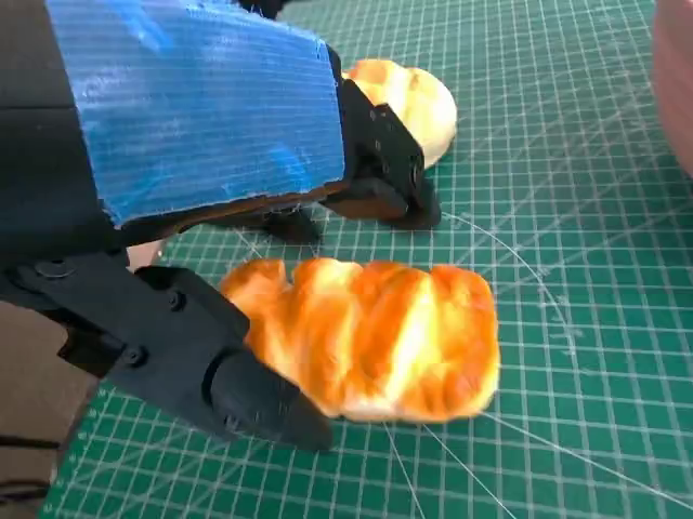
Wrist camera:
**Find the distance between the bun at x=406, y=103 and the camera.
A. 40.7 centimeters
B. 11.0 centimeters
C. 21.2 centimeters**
C

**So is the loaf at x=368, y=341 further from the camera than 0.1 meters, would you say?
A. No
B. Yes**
B

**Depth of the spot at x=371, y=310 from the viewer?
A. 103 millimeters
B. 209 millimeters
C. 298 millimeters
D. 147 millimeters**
D

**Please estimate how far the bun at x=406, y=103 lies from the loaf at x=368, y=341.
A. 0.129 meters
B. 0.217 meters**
A

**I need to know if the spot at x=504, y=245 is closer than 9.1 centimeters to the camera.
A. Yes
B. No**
B

